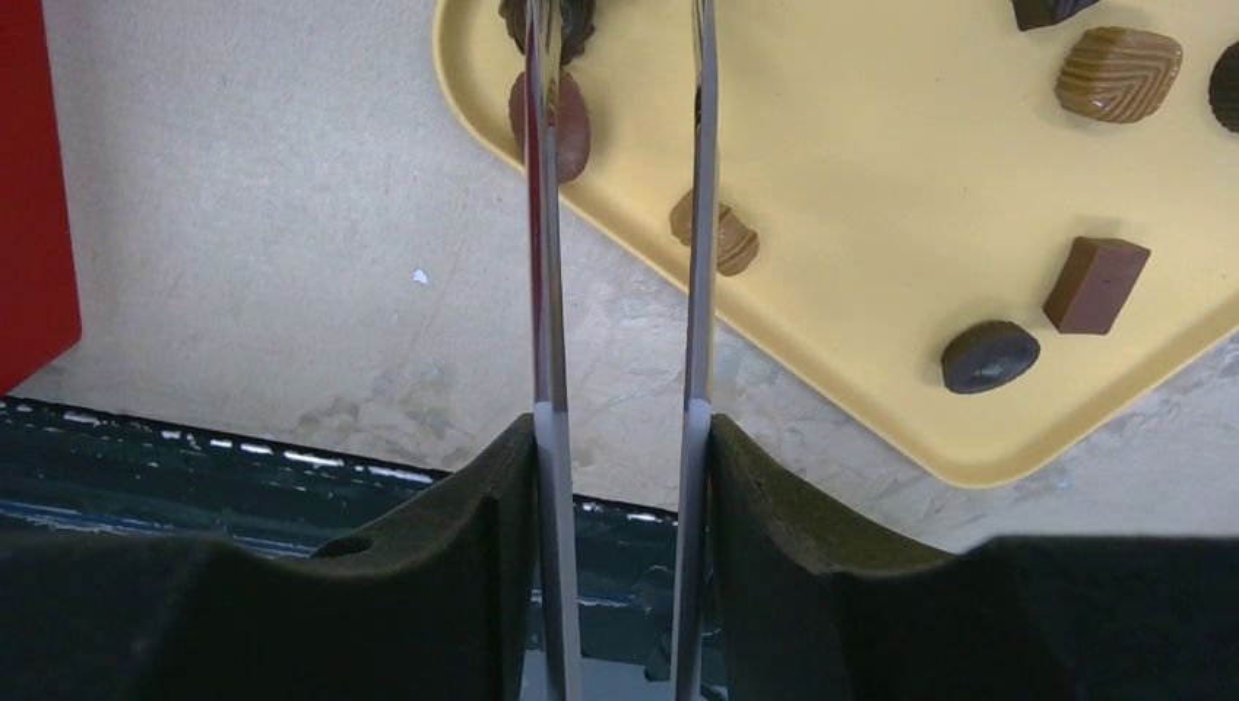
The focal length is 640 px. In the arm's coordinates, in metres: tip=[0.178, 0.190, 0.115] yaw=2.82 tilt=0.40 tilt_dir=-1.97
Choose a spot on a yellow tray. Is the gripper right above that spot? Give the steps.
Yellow tray: pixel (877, 219)
Where the gripper would land: (617, 266)
Error right in the image ≈ 0.096 m
Error up in the image ≈ 0.018 m
Image right, in the arm's axes = (cos(yaw), sin(yaw)) = (cos(2.82), sin(2.82)) = (-0.949, 0.316)
Image up, in the arm's axes = (-sin(yaw), cos(yaw)) = (-0.316, -0.949)
Move = error right × image right + error up × image up = 0.096 × (-0.949, 0.316) + 0.018 × (-0.316, -0.949) = (-0.097, 0.013) m
Goal = tip + move = (0.178, 0.190) + (-0.097, 0.013) = (0.081, 0.203) m
Length of the move = √((-0.097)² + 0.013²) = 0.098 m
Lined up (within 0.02 m)? 0.098 ≥ 0.02, so no
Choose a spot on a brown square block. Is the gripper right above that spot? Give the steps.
Brown square block: pixel (1096, 284)
Where the gripper would land: (617, 266)
Error right in the image ≈ 0.178 m
Error up in the image ≈ -0.002 m
Image right, in the arm's axes = (cos(yaw), sin(yaw)) = (cos(2.82), sin(2.82)) = (-0.949, 0.316)
Image up, in the arm's axes = (-sin(yaw), cos(yaw)) = (-0.316, -0.949)
Move = error right × image right + error up × image up = 0.178 × (-0.949, 0.316) + (-0.002) × (-0.316, -0.949) = (-0.168, 0.058) m
Goal = tip + move = (0.178, 0.190) + (-0.168, 0.058) = (0.010, 0.248) m
Length of the move = √((-0.168)² + 0.058²) = 0.178 m
Lined up (within 0.02 m)? 0.178 ≥ 0.02, so no
